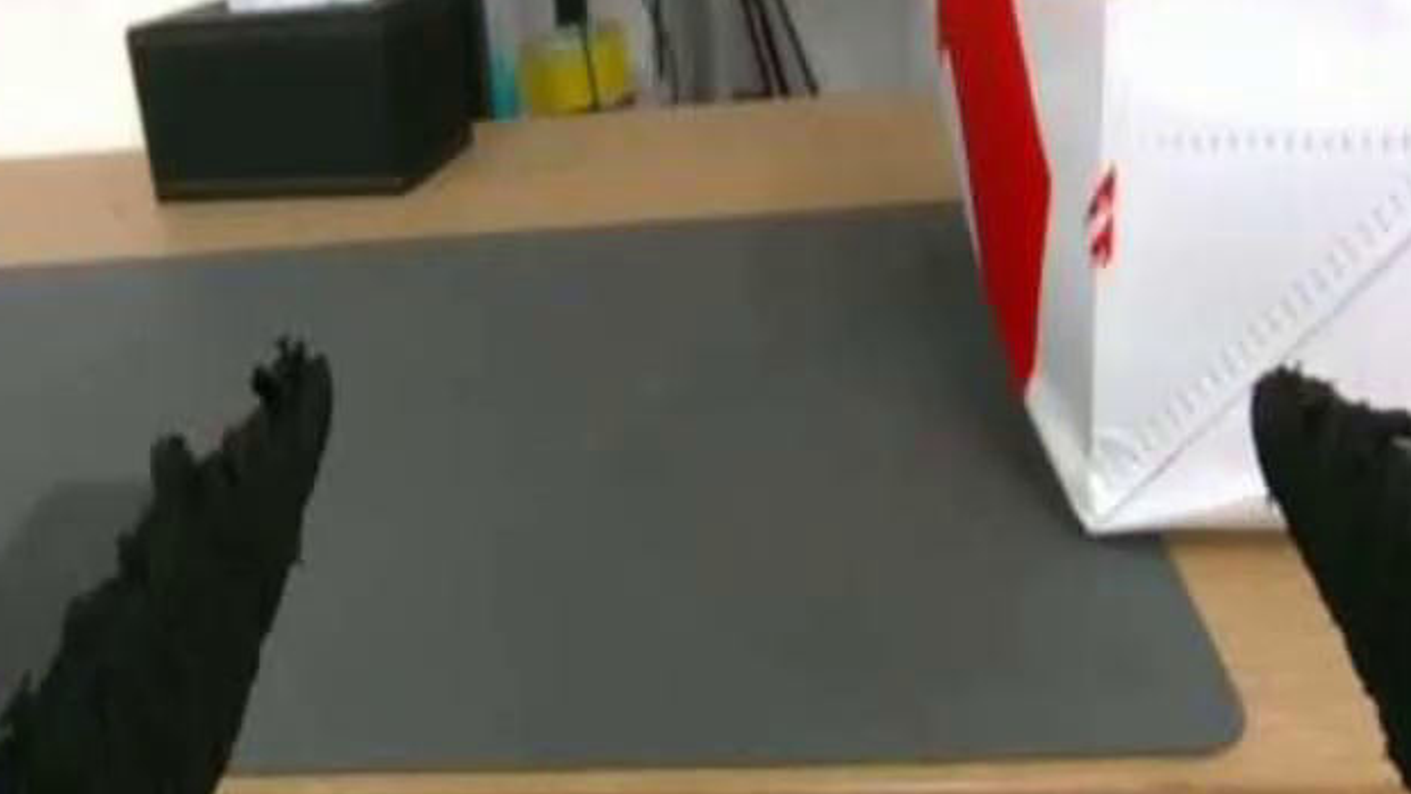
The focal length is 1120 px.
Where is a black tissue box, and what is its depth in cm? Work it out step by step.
Location: (344, 96)
Opposite edges: (141, 111), (467, 82)
Span in pixels = √((467 - 141)² + (111 - 82)²) = 327 px
True span ≈ 22.8 cm
Depth = focal length · true span / span in pixels = 1120 · 22.8 / 327 = 78.1 cm
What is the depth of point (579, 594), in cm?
37.4
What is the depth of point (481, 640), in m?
0.36
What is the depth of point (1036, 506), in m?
0.39
